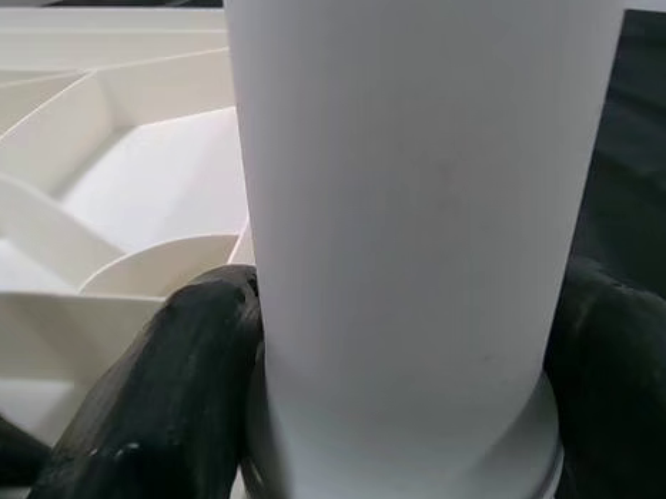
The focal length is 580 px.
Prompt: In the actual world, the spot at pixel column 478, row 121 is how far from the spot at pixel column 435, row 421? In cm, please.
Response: 3 cm.

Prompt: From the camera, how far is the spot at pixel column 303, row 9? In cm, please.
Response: 5 cm.

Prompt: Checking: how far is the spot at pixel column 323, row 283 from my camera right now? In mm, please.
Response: 60 mm.

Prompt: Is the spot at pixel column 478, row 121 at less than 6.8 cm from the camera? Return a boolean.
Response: True

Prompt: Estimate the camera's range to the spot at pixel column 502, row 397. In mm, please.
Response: 69 mm.

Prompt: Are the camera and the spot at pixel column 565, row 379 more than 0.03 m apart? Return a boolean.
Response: True

